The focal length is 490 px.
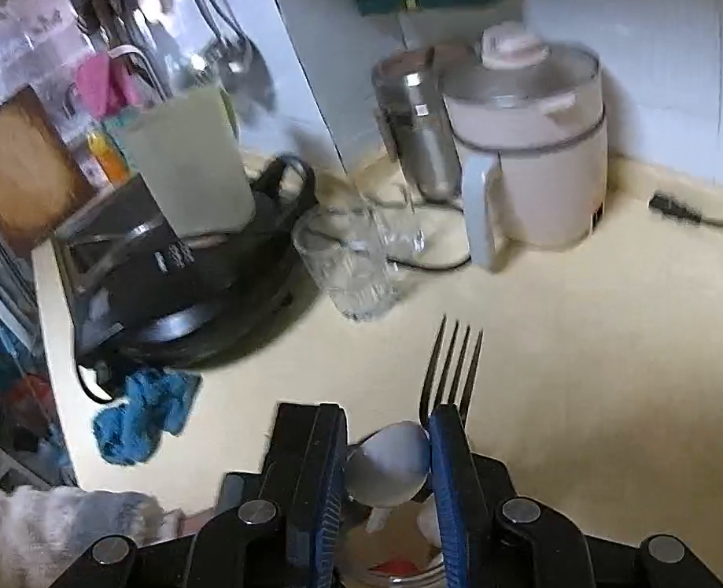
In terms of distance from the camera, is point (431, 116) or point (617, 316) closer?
point (617, 316)

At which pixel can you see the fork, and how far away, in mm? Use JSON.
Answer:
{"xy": [453, 366], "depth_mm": 434}

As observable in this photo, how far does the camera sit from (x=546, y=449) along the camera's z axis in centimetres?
34.4

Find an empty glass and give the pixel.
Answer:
[350, 265]

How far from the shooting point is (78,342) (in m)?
0.512

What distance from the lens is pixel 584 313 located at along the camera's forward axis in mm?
424

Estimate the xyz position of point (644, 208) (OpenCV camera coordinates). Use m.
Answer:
(0.332, -0.102, 0.495)

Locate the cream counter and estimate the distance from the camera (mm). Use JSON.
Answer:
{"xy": [704, 390], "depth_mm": 321}

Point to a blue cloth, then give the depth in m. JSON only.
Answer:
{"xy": [146, 405], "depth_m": 0.475}

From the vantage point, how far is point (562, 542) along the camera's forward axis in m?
0.067

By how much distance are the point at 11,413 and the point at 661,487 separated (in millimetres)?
1719

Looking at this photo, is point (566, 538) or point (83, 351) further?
point (83, 351)

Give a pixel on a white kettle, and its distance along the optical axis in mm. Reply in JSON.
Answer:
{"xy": [531, 153], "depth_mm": 414}

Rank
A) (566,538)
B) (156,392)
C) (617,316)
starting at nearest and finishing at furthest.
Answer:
(566,538)
(617,316)
(156,392)

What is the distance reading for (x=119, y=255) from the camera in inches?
24.38

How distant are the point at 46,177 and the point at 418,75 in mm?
1140

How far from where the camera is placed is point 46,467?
1.237 m

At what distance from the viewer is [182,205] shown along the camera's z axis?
0.533 m

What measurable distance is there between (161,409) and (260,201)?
282mm

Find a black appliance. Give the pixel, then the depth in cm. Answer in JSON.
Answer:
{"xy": [185, 279], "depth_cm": 51.7}

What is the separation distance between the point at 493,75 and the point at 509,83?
0.021 metres

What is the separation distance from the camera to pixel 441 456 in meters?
0.098

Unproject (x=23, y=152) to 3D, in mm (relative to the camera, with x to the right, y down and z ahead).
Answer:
(-946, -393, 1070)
